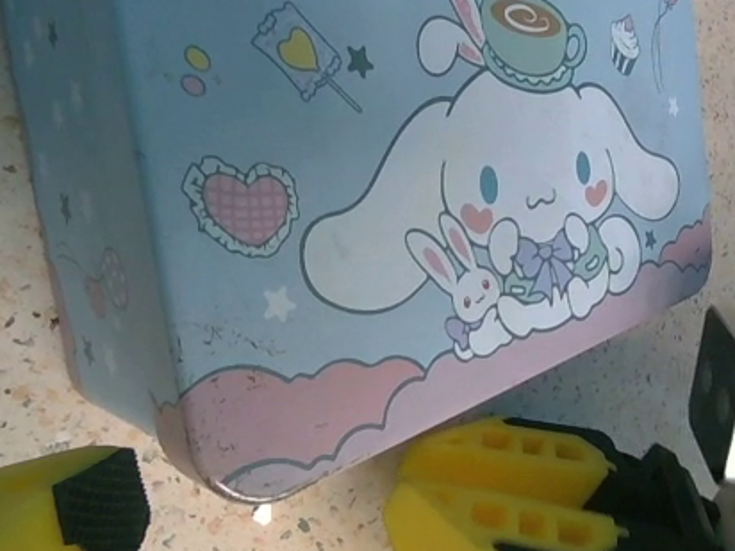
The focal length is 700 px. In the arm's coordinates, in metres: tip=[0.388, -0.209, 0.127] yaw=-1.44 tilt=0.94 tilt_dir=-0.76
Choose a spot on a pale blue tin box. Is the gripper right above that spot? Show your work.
Pale blue tin box: pixel (355, 72)
Where the gripper would land: (315, 437)
Error right in the picture ≈ 0.008 m
Error up in the picture ≈ 0.066 m
Picture right, in the arm's axes = (cos(yaw), sin(yaw)) = (cos(-1.44), sin(-1.44)) = (0.130, -0.991)
Picture up, in the arm's axes = (-sin(yaw), cos(yaw)) = (0.991, 0.130)
Move = error right * picture right + error up * picture up = 0.008 * (0.130, -0.991) + 0.066 * (0.991, 0.130) = (0.066, 0.001) m
Target = tip + move = (0.388, -0.209) + (0.066, 0.001) = (0.454, -0.208) m
Length of the move = sqrt(0.066^2 + 0.001^2) = 0.066 m
Lined up (within 0.02 m)? 0.066 >= 0.02, so no
